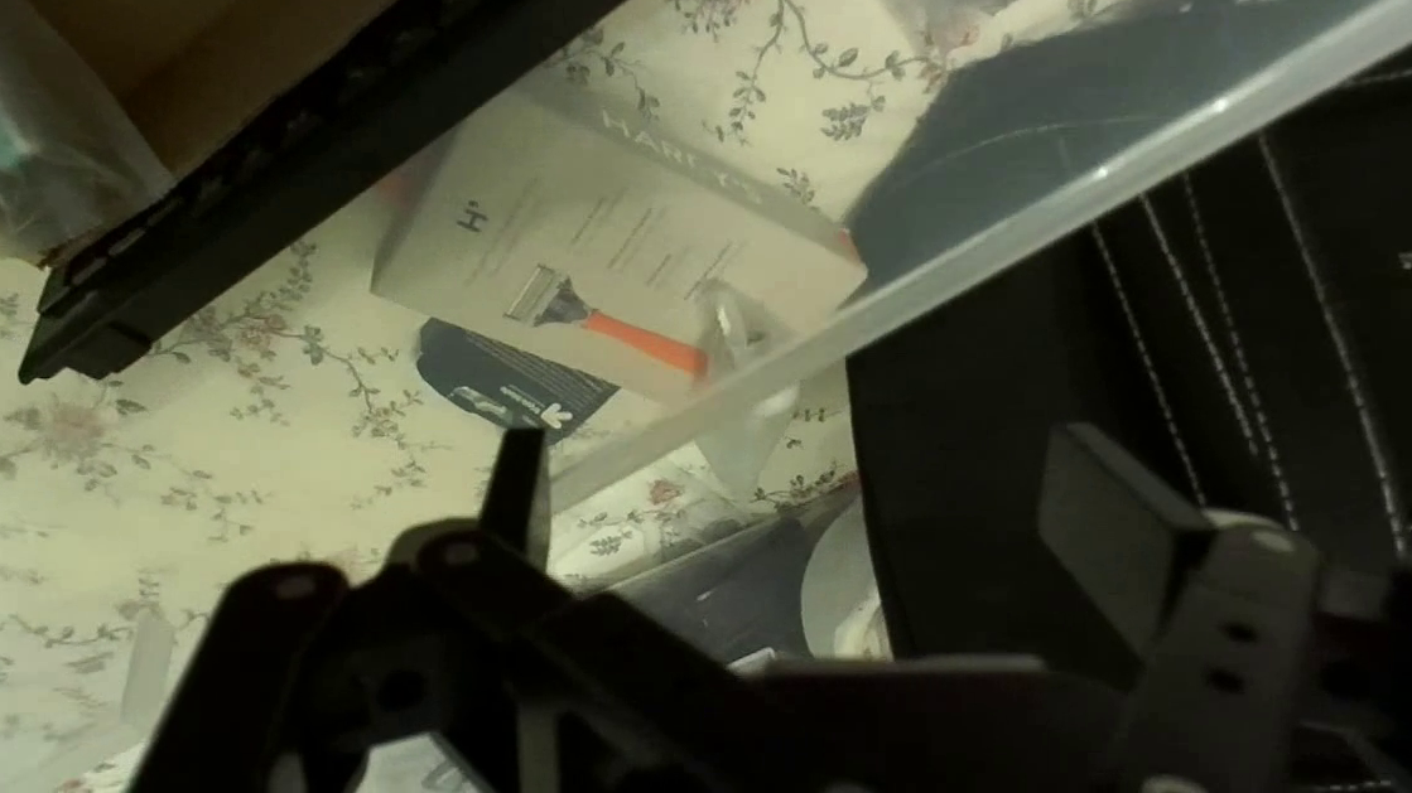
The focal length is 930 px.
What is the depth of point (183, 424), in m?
0.48
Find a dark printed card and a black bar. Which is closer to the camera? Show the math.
Dark printed card: at (510, 377), depth ≈ 47.4 cm
Black bar: at (384, 124), depth ≈ 26.9 cm
Depths: 26.9 < 47.4
Answer: black bar
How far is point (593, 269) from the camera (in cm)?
39.1
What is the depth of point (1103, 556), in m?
0.14
